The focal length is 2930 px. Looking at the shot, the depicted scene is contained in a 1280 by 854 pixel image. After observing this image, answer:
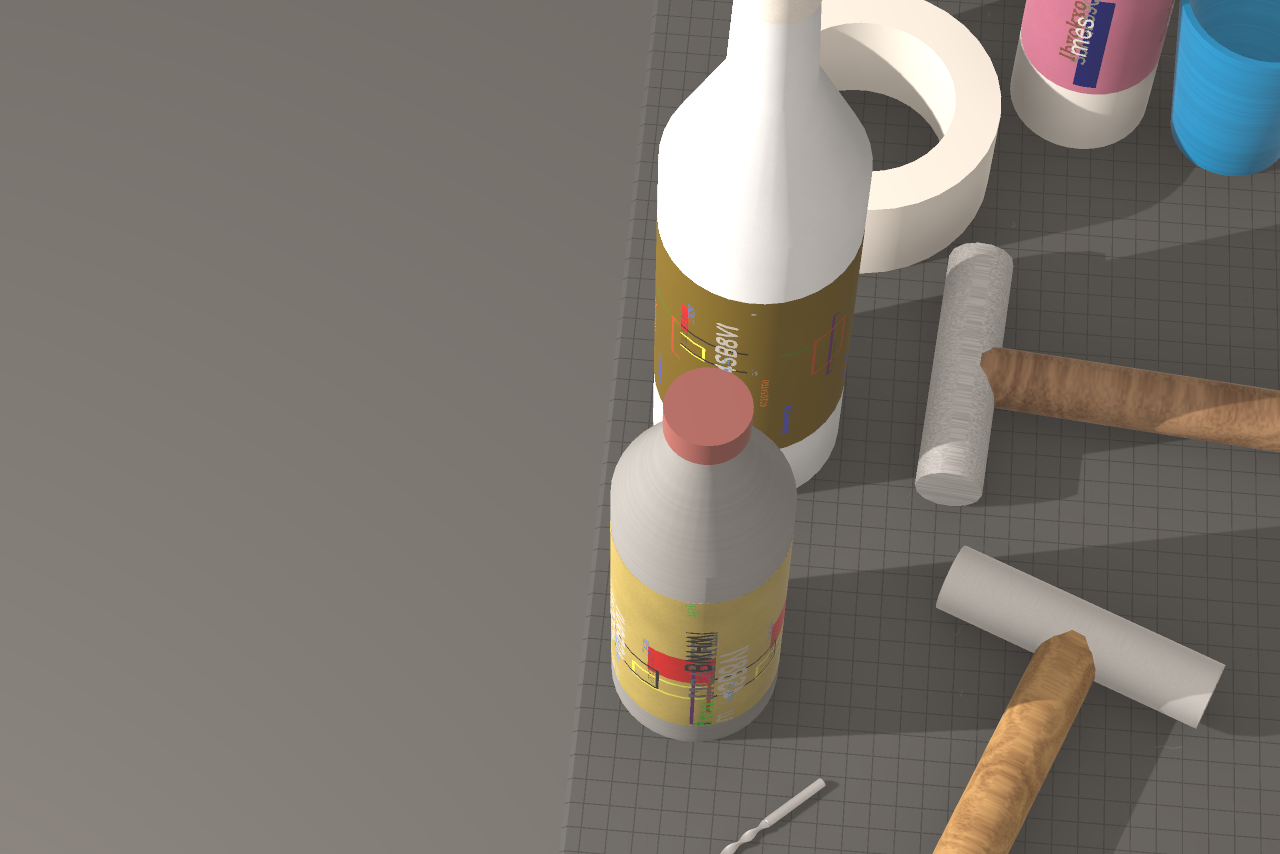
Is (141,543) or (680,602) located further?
(141,543)

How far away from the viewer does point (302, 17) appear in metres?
2.268

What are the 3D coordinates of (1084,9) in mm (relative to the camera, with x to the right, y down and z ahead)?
(180, -169, 1183)

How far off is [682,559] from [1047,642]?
0.633 ft

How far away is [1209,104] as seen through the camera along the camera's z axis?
1.214m

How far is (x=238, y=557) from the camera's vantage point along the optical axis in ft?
6.685

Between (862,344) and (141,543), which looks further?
(141,543)

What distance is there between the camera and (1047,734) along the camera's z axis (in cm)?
110.4

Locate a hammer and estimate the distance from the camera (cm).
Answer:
[1053, 387], 117.9 cm

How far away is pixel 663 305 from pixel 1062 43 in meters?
0.231

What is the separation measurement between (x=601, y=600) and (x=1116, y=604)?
0.668ft

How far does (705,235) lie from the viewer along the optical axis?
1.022m

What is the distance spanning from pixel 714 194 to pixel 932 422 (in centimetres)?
20.3

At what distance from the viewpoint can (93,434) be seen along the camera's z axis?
82.09 inches

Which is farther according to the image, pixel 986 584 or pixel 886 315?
pixel 886 315

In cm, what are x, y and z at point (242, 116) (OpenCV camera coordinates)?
(-30.2, -23.6, 222.1)

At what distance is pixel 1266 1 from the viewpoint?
1.238 m

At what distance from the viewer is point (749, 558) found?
1004 millimetres
